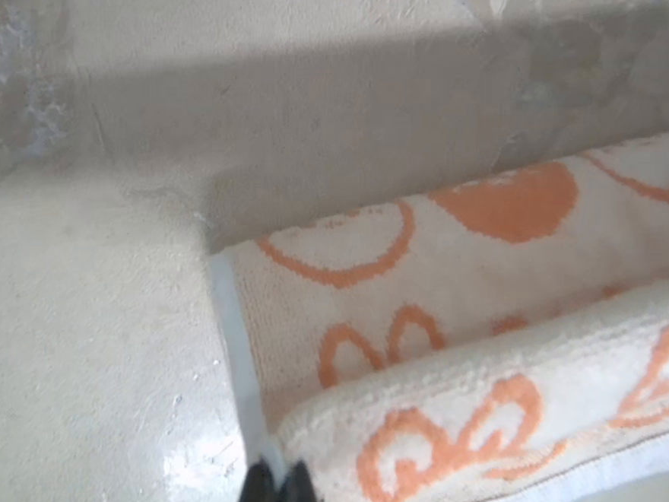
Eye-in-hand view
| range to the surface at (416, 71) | 18 cm |
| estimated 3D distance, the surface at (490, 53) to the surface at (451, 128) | 3 cm |
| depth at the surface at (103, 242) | 16 cm |
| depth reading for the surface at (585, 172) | 16 cm |
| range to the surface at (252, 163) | 17 cm |
